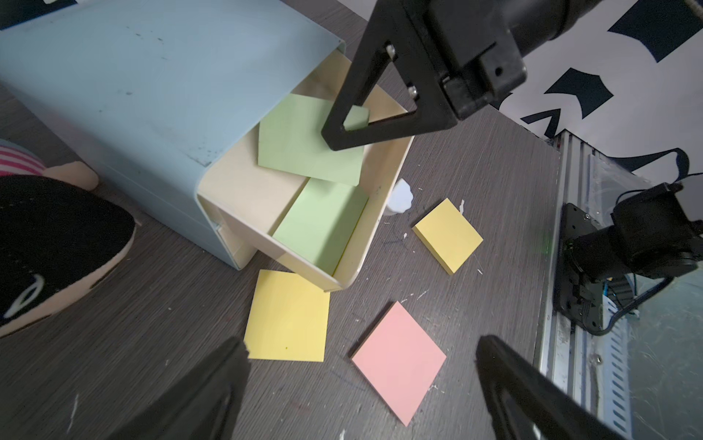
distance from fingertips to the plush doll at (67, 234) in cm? 21.8cm
